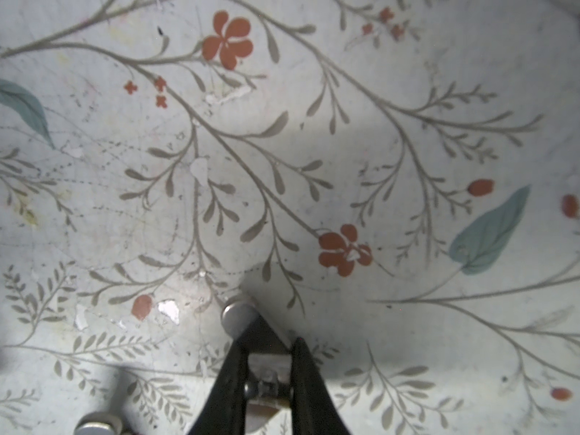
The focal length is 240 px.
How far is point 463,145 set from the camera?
8.5 cm

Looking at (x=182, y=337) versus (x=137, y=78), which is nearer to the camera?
(x=137, y=78)

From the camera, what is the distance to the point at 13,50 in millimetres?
71

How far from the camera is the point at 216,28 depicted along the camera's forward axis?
0.240 ft

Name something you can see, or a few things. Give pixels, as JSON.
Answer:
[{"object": "silver wing nut", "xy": [238, 316]}]

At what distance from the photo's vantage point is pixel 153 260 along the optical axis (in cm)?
8.8

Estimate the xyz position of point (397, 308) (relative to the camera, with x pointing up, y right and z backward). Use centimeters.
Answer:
(-3.2, 4.0, -9.6)

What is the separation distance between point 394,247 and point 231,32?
8.7cm

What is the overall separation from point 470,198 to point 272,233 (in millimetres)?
69

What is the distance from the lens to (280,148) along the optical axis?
82 millimetres

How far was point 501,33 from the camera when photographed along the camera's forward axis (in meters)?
0.078

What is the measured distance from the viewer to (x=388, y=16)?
75mm

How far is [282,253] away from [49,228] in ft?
0.285

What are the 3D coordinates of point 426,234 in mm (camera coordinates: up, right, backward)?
(-5, 48, -91)

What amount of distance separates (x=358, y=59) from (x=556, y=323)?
115 millimetres

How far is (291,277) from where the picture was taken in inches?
3.61
